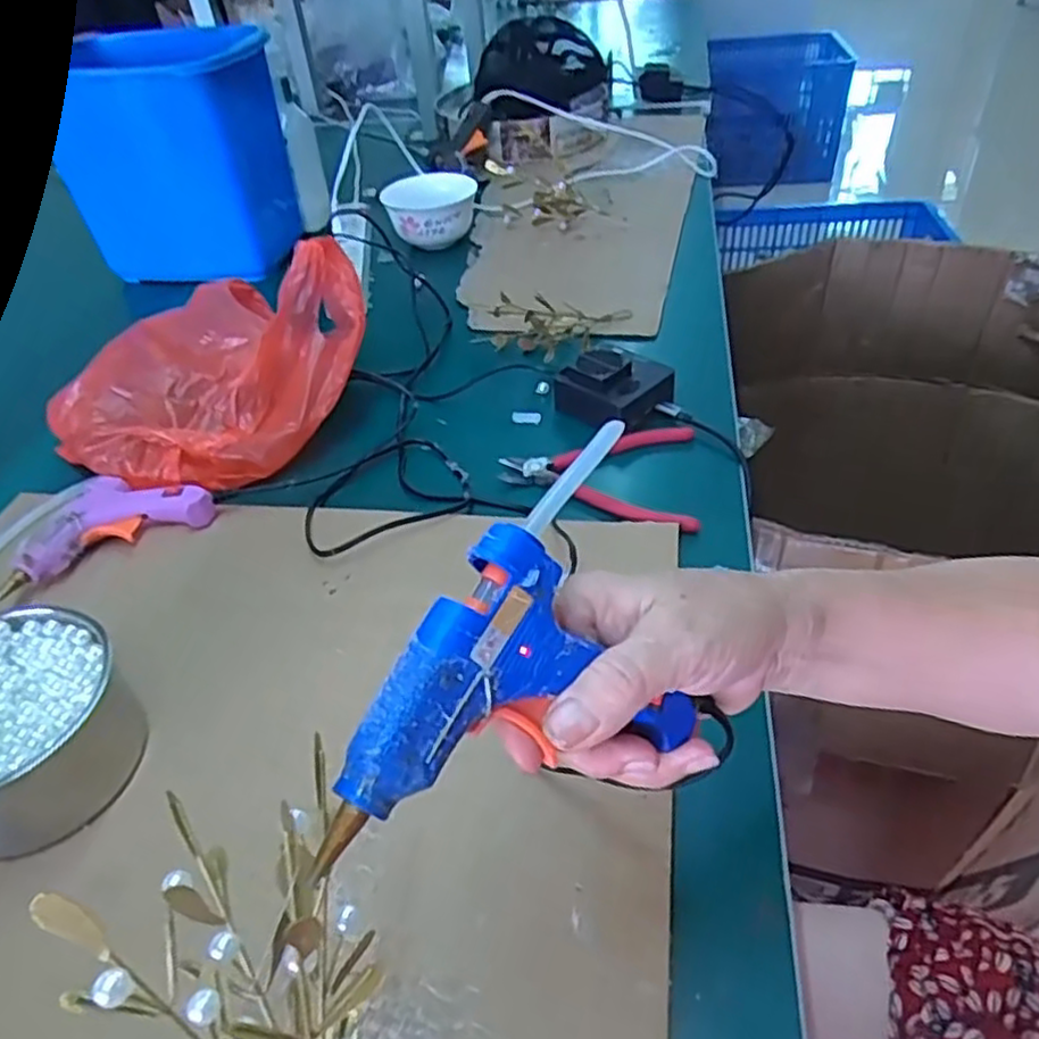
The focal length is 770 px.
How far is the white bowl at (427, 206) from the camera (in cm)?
93.3
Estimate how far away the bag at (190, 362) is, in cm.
63.8
